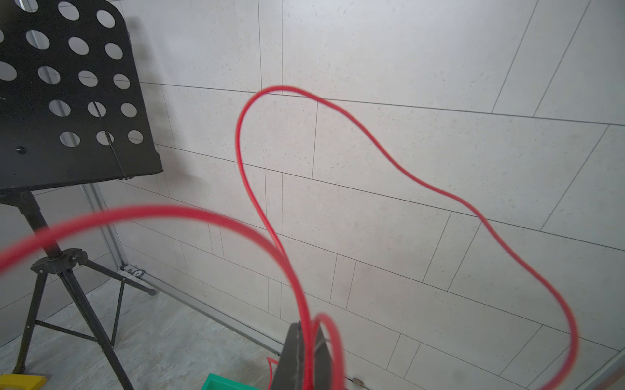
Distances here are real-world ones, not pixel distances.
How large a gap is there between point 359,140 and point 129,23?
0.470m

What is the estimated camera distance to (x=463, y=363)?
1.321 ft

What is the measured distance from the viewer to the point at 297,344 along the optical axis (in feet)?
0.248

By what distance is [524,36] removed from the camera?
213 millimetres

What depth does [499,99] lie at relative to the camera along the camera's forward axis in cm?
23.9

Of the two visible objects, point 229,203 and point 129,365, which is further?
point 129,365

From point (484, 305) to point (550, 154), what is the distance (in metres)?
0.227

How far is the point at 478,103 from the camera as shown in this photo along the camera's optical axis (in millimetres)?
248

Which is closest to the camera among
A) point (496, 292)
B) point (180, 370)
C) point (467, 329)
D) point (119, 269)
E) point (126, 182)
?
point (496, 292)

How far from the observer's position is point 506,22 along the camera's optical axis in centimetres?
21.4

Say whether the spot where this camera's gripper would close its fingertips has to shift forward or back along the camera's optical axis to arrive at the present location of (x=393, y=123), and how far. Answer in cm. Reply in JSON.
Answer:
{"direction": "forward", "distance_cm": 19.7}

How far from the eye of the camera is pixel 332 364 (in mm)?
67

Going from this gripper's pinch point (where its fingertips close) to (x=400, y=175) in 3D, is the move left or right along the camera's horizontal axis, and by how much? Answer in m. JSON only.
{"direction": "right", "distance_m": 0.141}

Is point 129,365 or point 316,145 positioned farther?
point 129,365

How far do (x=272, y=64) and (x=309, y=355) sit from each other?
0.356 metres

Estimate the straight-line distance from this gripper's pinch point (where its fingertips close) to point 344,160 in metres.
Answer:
0.282

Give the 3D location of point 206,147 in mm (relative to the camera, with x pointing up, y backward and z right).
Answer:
(115, -455, -200)

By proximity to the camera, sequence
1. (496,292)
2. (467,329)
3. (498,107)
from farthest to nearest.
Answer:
(467,329)
(496,292)
(498,107)

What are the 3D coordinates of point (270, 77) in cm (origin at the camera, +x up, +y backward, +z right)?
(18.5, -33.7, -4.9)

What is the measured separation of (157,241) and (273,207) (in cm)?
48.9

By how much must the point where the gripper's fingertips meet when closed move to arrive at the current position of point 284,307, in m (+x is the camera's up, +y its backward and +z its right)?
(-0.188, -0.457, -0.046)

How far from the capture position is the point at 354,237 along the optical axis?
39.3 centimetres

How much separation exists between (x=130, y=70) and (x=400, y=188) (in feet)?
1.633

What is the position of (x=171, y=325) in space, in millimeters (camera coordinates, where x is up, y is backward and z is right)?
(-324, -638, -383)

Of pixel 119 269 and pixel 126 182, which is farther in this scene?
pixel 119 269

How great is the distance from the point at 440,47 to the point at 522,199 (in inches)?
7.91

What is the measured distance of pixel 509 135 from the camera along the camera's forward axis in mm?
249
